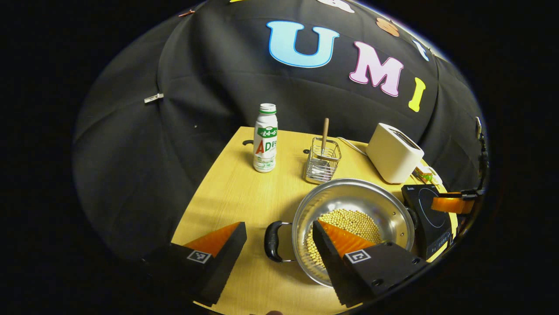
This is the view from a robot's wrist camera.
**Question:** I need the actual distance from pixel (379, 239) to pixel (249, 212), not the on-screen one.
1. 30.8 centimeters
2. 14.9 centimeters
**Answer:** 1. 30.8 centimeters

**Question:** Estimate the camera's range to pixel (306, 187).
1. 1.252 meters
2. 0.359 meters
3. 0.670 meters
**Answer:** 2. 0.359 meters

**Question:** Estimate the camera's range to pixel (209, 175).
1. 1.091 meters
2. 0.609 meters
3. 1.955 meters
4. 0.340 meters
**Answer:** 4. 0.340 meters

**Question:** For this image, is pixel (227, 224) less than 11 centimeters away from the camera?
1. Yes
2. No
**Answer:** 2. No

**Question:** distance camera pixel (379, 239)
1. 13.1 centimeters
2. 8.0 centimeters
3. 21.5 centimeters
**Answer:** 3. 21.5 centimeters

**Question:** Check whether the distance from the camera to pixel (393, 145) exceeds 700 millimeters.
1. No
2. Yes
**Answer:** 1. No

